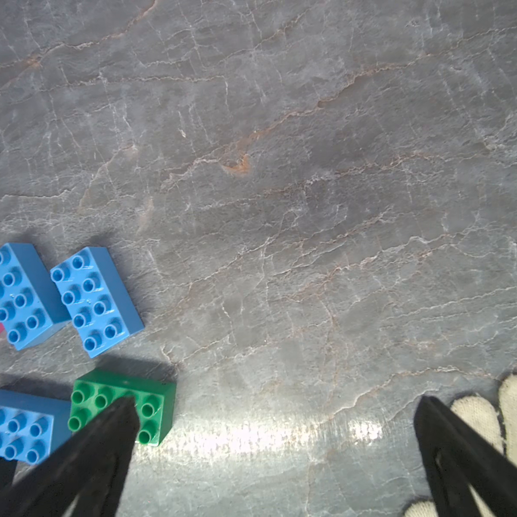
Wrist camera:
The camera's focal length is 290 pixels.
(1) To centre the blue square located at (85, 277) in a zoomed-in view, which direction should the view window pan, left or right?
Solution: Left
(2) Pushing it away from the image centre, which direction does the blue square go: left or right?
Solution: Left
(3) If the photo were a map with north at the top, would the green brick located at (100, 386) be north of the blue square?
Solution: No
(4) After turning the picture upside down, would the green brick located at (100, 386) end up nearer the top edge than the blue square?
Solution: Yes
